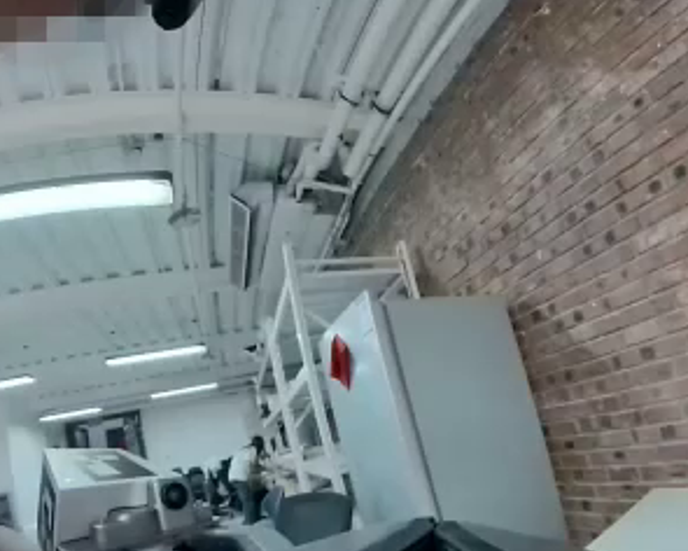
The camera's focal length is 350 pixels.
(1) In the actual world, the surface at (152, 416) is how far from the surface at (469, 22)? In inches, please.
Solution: My estimate is 185 inches.
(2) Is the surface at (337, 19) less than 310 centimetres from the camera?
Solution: Yes
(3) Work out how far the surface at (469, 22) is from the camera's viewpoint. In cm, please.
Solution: It's roughly 121 centimetres from the lens.
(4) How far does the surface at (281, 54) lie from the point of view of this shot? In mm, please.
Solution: 1697 millimetres from the camera.
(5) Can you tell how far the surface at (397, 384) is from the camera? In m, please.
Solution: Looks like 0.85 metres.
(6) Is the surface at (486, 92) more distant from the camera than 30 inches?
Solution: Yes
